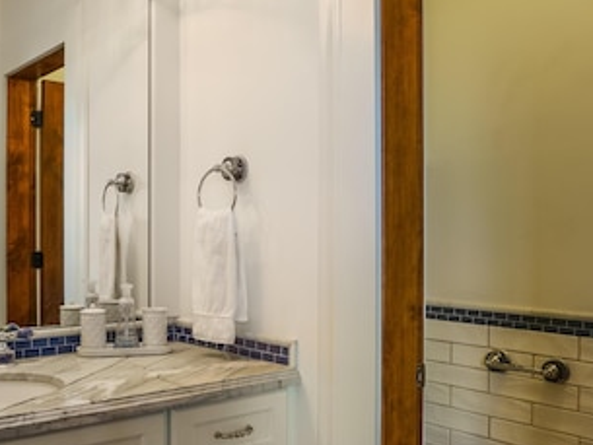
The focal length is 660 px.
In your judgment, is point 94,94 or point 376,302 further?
point 94,94

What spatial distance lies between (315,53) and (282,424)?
0.96 meters

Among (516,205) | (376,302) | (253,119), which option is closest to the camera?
(376,302)

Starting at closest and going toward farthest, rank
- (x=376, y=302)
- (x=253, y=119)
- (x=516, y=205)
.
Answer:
(x=376, y=302) → (x=253, y=119) → (x=516, y=205)

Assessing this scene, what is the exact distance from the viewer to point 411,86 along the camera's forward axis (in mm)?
1683

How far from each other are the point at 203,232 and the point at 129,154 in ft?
1.34

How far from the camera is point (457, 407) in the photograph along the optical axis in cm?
248

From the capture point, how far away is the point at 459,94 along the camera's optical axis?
8.42 ft

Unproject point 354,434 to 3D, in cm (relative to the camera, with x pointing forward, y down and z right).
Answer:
(163, 51, 14)

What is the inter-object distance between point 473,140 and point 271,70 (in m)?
0.99

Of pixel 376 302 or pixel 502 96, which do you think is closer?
pixel 376 302

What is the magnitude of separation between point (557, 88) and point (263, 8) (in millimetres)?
1046

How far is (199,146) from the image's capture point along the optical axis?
2086 millimetres

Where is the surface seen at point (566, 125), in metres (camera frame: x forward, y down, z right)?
(2.29, -0.31, 0.86)

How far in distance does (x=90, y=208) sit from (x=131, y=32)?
1.91 feet

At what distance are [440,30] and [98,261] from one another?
5.12ft

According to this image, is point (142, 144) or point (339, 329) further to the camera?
point (142, 144)

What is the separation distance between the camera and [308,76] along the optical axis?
5.73 ft

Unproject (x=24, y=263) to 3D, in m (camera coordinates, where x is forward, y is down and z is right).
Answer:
(1.83, 0.12, -0.79)

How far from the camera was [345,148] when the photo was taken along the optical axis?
1.65m

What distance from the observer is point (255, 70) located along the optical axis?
189 centimetres

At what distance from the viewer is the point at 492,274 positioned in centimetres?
244

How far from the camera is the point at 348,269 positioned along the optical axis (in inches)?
64.6
